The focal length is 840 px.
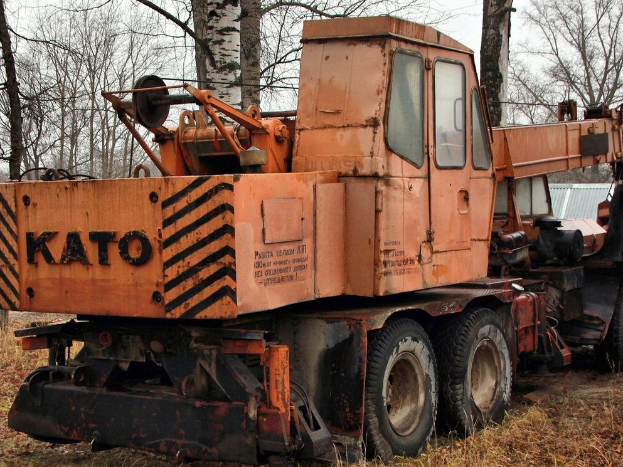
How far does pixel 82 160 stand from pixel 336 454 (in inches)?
1236

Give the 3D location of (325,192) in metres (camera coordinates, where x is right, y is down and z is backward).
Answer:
(0.09, -0.27, -5.64)

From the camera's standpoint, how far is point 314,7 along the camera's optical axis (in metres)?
13.5

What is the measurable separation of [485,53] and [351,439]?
8.61 meters

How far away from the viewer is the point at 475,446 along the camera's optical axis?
592 cm

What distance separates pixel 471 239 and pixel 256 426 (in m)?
2.75

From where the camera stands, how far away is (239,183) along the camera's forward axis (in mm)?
4904

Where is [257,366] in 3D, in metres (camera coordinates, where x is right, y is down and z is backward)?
(-0.36, 0.90, -5.69)

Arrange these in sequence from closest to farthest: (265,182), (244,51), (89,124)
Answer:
(265,182) < (244,51) < (89,124)

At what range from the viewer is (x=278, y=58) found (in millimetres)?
13951

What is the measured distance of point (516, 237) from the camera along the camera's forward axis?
28.5 ft

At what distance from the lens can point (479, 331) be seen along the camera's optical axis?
689cm

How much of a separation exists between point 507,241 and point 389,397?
3.04 metres

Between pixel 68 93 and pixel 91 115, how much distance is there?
6.71ft

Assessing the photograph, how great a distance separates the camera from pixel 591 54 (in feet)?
136

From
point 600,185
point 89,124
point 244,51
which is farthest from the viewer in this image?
point 89,124

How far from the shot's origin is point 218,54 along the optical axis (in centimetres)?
939

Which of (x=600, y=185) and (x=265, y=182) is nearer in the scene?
(x=265, y=182)

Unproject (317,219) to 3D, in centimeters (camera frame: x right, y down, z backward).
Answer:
(4, -9, -558)

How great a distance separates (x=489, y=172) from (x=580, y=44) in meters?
37.5

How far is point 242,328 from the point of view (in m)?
5.60

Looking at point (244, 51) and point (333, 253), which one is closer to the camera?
point (333, 253)

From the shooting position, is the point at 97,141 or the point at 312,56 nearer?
the point at 312,56
